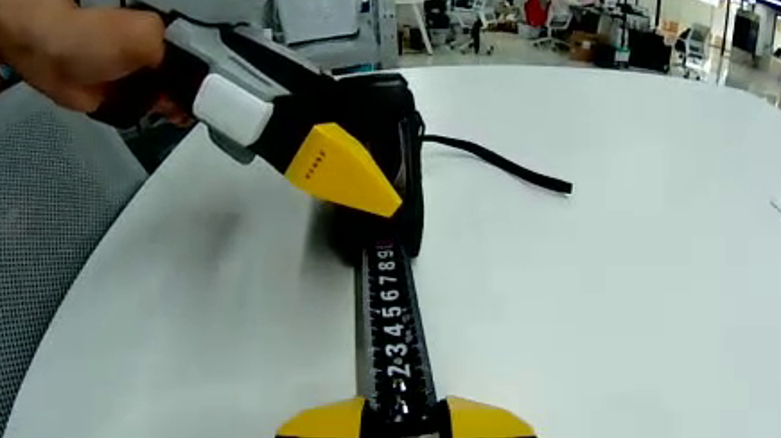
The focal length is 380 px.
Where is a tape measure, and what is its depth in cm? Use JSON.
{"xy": [397, 386], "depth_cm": 12.0}
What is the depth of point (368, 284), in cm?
16.6
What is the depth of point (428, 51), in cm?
394.0
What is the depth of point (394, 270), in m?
0.172
